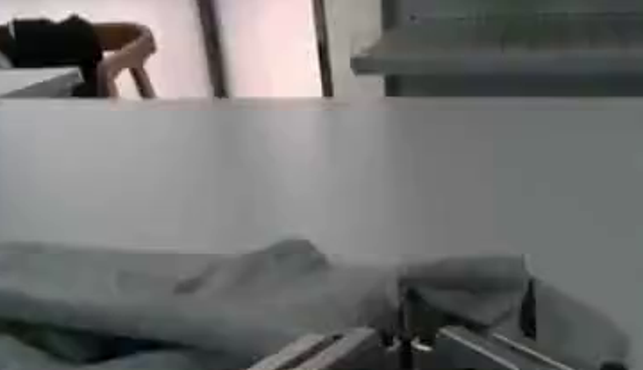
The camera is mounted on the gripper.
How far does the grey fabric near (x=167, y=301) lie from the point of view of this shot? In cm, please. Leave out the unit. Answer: 30.0
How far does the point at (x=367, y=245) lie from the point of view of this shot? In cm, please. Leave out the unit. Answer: 35.4
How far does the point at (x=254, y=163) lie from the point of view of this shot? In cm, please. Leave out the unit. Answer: 51.7
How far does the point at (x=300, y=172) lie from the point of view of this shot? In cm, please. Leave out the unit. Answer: 48.2
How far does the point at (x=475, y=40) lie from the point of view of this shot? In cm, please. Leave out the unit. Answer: 123.4
